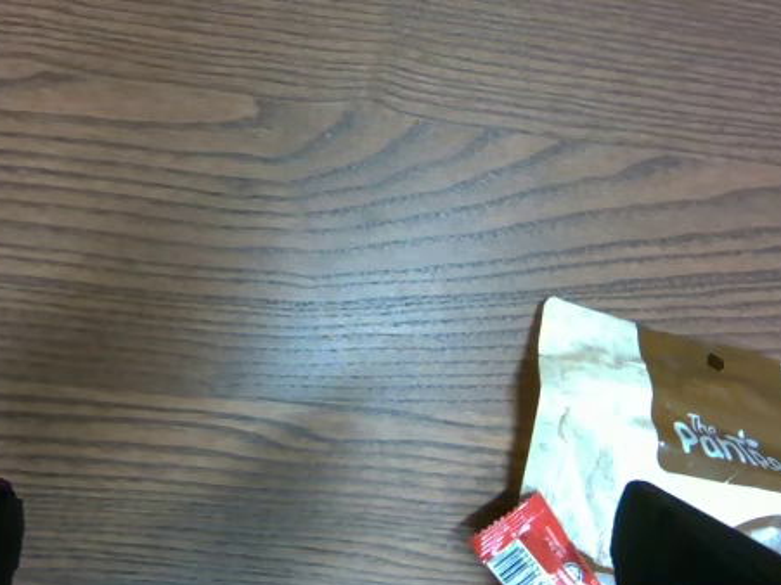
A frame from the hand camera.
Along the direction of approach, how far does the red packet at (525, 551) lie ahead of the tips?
8.0 centimeters

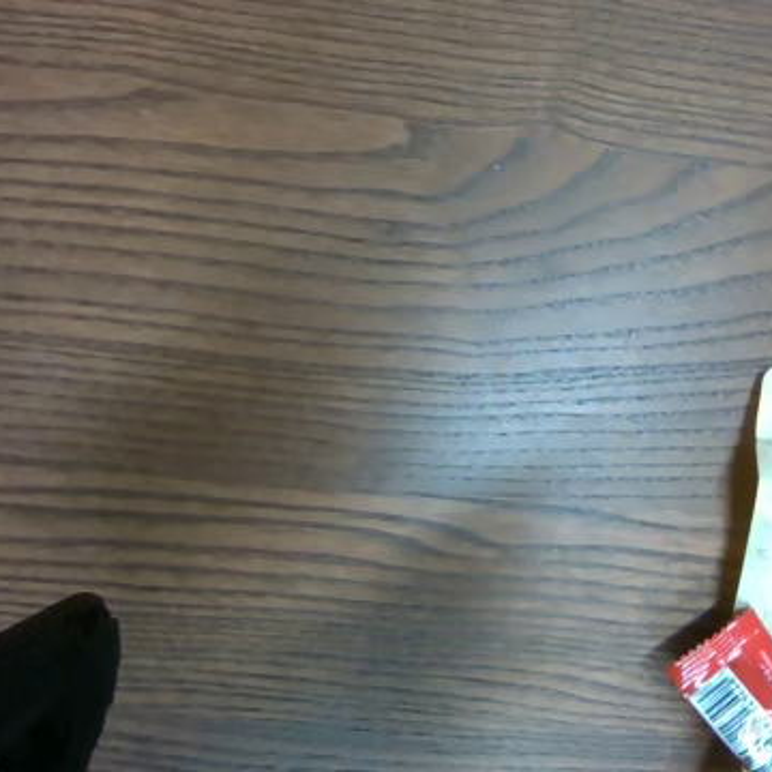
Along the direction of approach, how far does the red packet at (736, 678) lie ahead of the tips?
8.1 centimeters

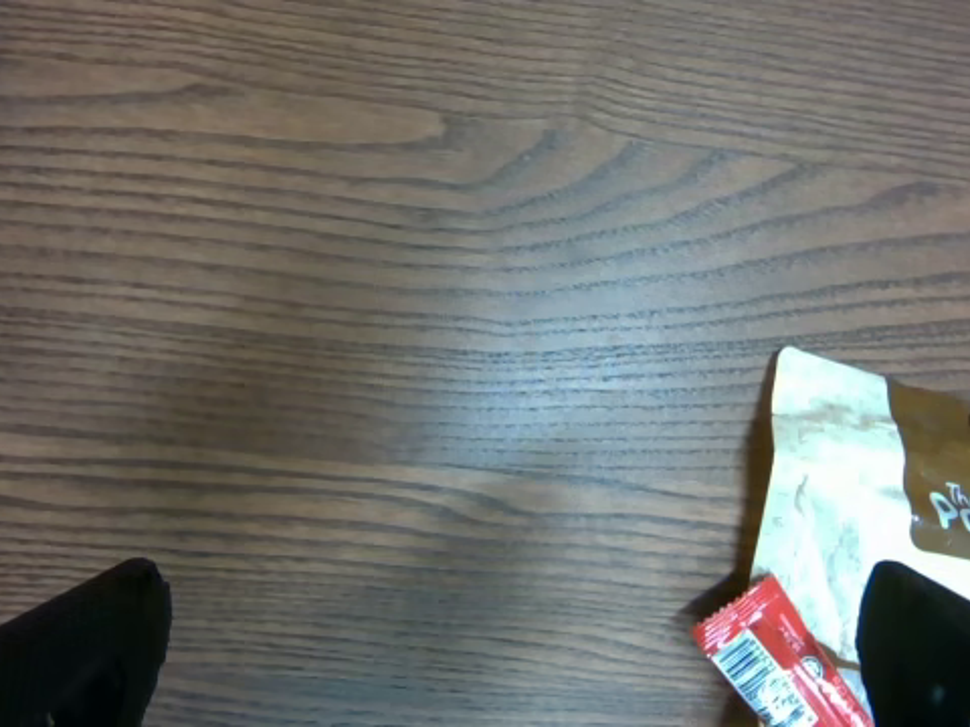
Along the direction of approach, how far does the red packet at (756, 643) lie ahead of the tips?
8.0 centimeters

